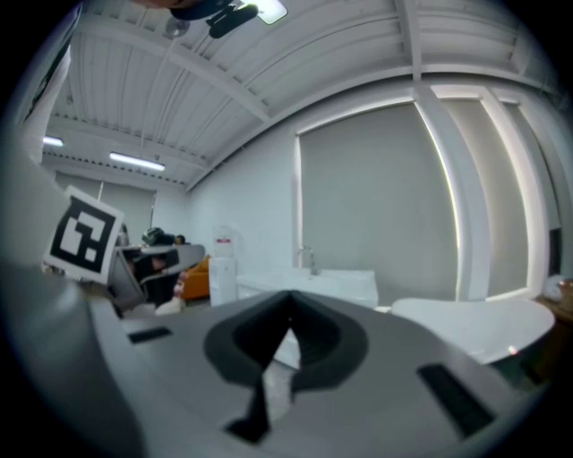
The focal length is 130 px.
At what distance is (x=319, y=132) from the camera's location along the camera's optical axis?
1.489 meters

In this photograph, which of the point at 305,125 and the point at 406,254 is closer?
the point at 406,254

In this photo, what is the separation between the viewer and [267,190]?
1661 millimetres

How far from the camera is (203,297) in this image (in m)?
2.108

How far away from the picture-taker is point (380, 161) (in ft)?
3.568

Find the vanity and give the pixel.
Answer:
(313, 285)

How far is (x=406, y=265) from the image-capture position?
0.915 meters

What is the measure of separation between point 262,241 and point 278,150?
1.189 meters

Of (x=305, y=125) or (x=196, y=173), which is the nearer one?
(x=305, y=125)

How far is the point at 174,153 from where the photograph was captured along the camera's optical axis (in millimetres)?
2020

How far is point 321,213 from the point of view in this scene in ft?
4.607

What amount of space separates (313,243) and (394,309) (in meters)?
0.945

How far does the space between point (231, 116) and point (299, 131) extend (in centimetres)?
105.3

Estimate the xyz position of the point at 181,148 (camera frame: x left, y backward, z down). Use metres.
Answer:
(2.161, -2.053, -1.575)

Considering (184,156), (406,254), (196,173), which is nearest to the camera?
(406,254)

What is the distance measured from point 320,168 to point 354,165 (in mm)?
378

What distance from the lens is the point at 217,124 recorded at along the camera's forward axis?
66.92 inches

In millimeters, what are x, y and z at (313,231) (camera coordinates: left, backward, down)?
(-263, -1441, 50)
